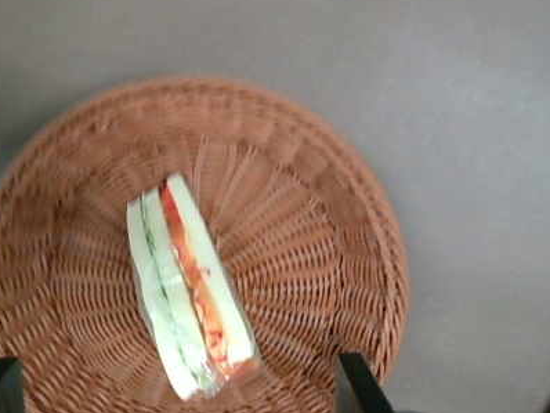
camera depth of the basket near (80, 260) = 39.9 centimetres.
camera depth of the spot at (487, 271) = 42.3 centimetres.
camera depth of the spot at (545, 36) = 39.2 centimetres.
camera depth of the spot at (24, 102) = 38.6 centimetres.
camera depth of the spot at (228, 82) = 34.6 centimetres.
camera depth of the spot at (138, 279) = 34.4 centimetres.
